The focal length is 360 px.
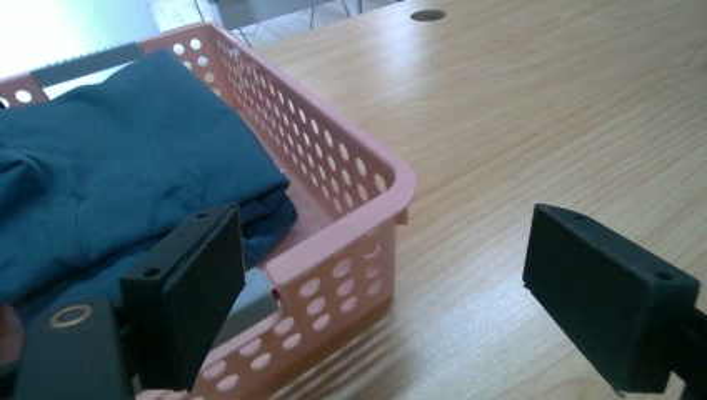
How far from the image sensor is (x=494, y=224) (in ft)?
0.728

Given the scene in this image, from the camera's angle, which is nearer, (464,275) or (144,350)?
(144,350)

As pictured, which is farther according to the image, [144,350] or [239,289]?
[239,289]

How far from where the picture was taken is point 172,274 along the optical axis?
6.6 centimetres

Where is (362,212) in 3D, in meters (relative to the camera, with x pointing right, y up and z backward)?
(0.003, -0.004, -0.125)

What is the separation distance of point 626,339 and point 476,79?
332 millimetres

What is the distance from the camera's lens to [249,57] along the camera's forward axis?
252 mm

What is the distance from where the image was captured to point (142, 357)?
2.56 inches

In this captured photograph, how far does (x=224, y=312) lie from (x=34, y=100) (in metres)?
0.319

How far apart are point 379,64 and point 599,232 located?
369 millimetres

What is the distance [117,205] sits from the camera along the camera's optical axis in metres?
0.183

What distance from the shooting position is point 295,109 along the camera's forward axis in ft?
0.690

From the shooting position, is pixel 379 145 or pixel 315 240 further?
pixel 379 145

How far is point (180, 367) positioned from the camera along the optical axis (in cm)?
6.5

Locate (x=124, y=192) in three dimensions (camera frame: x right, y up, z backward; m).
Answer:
(-0.121, 0.004, -0.189)

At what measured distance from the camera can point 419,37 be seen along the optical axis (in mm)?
451

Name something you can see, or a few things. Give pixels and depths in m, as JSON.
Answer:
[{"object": "pink perforated plastic basket", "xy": [334, 179], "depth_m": 0.204}, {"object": "folded dark blue cloth", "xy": [107, 175], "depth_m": 0.212}]

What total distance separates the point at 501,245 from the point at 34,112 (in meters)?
0.326
